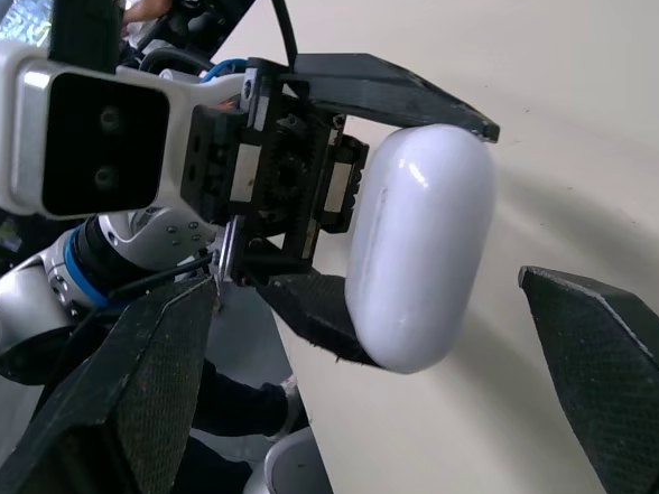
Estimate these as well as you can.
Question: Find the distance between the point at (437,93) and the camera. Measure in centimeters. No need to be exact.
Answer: 9 cm.

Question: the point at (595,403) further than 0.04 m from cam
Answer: Yes.

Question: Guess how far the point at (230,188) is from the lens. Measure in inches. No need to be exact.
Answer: 6 in.

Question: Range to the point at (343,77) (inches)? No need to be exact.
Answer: 5 in.

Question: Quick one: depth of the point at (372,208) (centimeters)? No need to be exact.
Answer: 8 cm.

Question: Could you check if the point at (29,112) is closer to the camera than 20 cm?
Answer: Yes.

